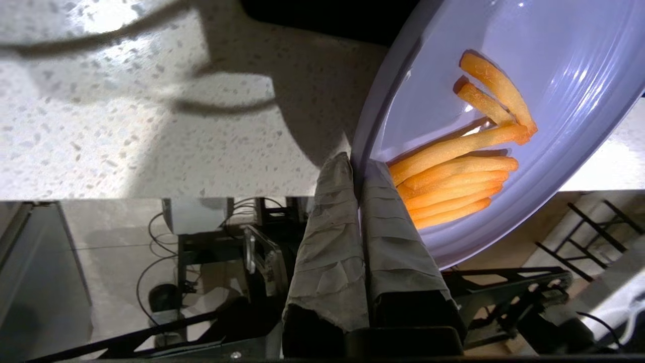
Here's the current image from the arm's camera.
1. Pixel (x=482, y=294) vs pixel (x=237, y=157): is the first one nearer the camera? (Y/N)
N
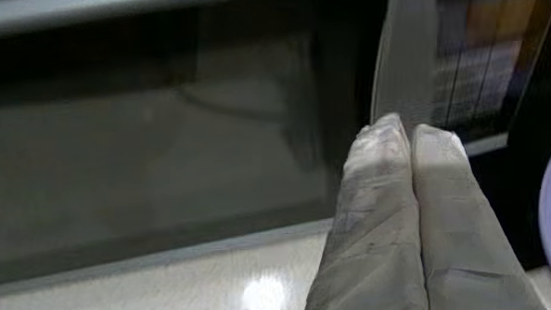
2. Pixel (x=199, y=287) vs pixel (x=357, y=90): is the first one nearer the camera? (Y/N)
N
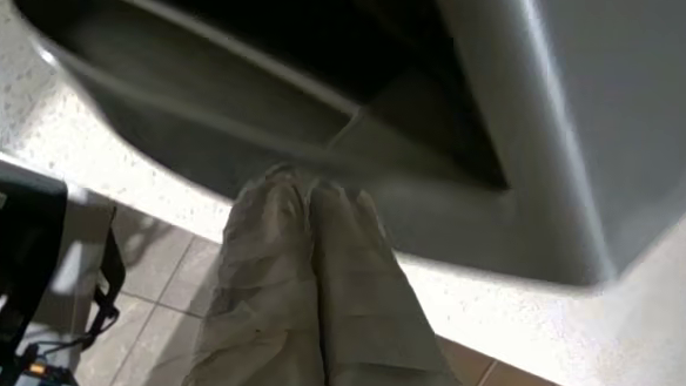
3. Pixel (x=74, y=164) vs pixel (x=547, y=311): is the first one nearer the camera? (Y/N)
Y
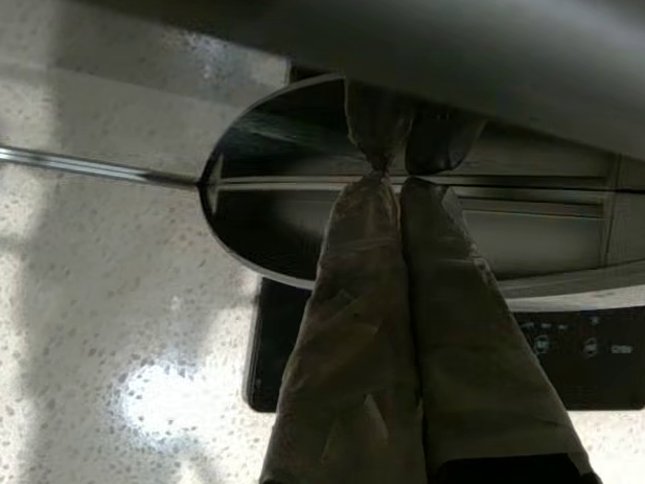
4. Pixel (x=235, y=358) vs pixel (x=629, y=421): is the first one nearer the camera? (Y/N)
Y
